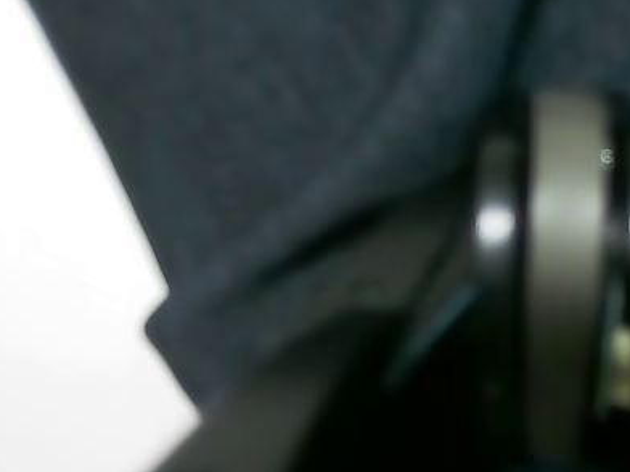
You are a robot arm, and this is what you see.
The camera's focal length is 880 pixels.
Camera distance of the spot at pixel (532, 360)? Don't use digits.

ten centimetres

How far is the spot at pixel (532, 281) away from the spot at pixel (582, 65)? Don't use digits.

four centimetres

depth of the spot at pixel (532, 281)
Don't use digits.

ten centimetres

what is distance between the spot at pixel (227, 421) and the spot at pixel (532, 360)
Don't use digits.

four centimetres

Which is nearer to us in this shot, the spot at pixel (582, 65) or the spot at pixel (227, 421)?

the spot at pixel (227, 421)

